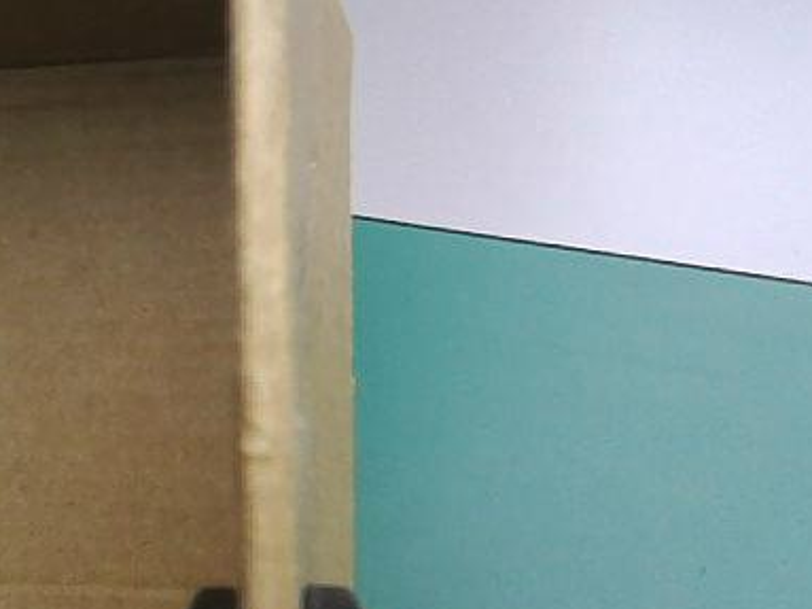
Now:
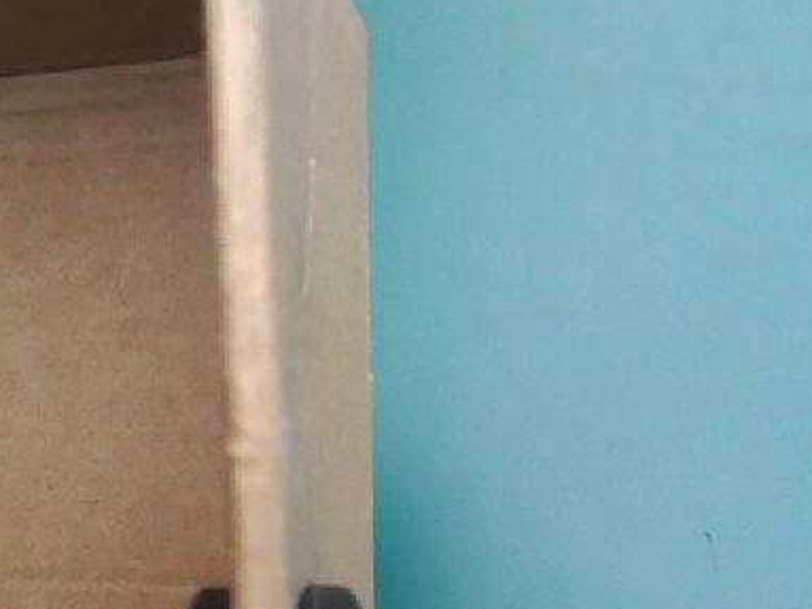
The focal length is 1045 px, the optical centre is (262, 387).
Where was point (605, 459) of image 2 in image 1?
out of view
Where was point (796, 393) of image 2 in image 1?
out of view
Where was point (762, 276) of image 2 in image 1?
[607, 513]
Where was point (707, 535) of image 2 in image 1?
out of view
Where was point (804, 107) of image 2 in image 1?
[655, 379]
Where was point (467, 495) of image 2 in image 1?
out of view
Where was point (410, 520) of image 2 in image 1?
out of view
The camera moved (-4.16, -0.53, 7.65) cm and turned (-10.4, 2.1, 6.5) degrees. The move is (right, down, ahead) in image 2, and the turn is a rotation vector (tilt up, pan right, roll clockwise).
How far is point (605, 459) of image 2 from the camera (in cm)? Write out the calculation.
Match in image 1: out of view, so can't triangulate
Depth by eye: about 34.2 cm
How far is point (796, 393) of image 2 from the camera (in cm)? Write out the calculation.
Match in image 1: out of view, so can't triangulate
Depth by eye: about 33.4 cm
